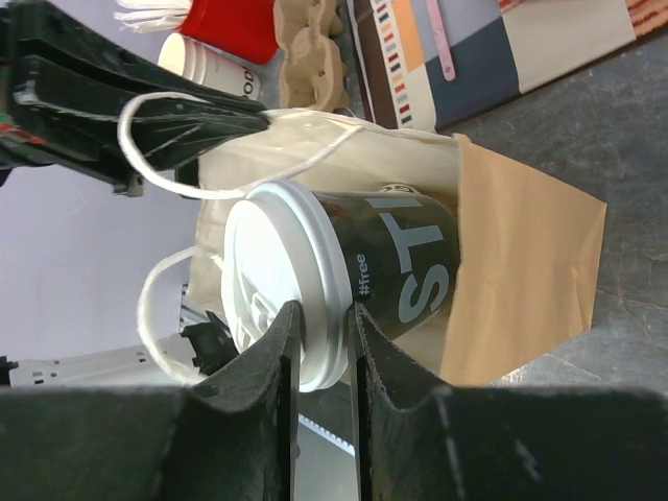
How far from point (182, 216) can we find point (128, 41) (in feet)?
1.106

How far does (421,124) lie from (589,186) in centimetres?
19.1

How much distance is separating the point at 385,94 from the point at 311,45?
4.67 inches

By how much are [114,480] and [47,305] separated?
0.836m

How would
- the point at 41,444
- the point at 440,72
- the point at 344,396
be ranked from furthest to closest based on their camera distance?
the point at 344,396
the point at 440,72
the point at 41,444

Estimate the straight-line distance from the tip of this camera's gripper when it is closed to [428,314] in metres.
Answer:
0.061

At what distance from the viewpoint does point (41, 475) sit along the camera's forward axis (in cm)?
3.0

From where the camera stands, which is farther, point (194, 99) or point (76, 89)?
point (194, 99)

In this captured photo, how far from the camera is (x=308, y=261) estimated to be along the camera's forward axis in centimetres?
14.2

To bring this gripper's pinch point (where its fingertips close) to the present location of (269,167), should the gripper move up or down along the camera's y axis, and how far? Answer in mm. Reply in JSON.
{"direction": "up", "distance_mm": 74}

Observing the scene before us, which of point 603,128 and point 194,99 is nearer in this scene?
point 194,99

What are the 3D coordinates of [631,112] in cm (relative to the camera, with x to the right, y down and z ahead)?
(24.9, -11.6, 33.6)

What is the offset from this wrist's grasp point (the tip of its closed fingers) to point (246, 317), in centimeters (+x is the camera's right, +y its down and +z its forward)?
(-3.7, 0.9, 3.5)

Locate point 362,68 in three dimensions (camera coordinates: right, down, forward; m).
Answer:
(0.040, -0.242, 0.537)

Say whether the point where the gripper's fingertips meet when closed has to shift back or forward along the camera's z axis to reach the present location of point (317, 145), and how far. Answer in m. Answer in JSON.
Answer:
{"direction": "forward", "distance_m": 0.090}

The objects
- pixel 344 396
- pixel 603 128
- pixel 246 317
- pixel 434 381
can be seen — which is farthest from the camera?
pixel 344 396

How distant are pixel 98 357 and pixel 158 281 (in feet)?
1.260

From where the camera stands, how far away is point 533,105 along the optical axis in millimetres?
390

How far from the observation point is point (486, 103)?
418 mm

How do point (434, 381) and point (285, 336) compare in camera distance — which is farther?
point (285, 336)

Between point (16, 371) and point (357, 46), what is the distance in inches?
21.81

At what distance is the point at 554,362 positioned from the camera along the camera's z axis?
37.5cm

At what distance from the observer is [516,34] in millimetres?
399

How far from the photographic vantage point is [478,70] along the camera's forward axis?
0.425m

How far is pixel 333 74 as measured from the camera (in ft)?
1.637

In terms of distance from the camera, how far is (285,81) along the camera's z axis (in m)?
0.565

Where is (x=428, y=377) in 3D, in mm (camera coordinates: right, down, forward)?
(19, 25, 81)
